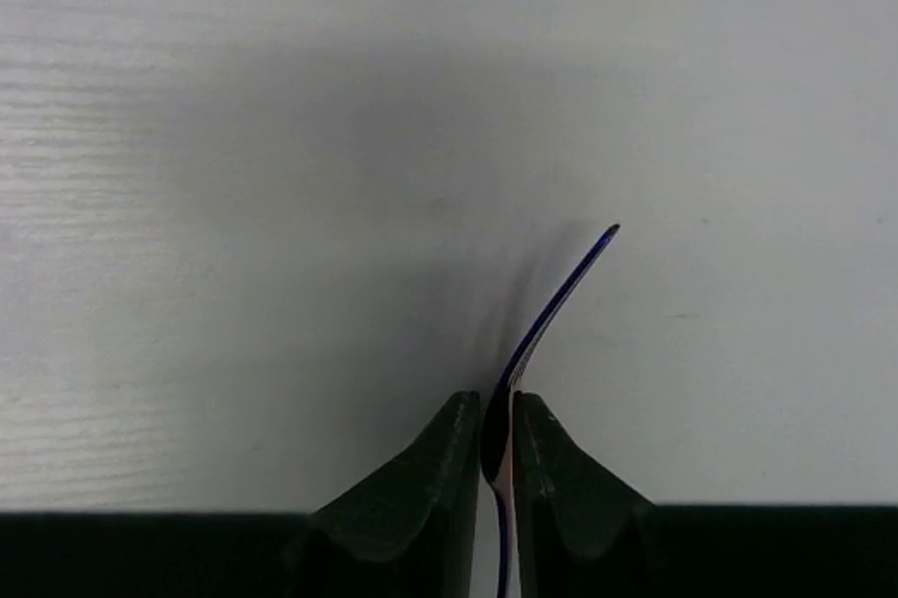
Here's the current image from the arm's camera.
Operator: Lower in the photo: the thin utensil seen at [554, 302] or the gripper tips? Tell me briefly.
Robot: The gripper tips are lower in the photo.
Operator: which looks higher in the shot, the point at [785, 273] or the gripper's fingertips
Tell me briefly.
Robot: The point at [785, 273] is higher in the shot.
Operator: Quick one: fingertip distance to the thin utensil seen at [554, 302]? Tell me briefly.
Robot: Right now, the thin utensil seen at [554, 302] is 27 mm from the gripper tips.
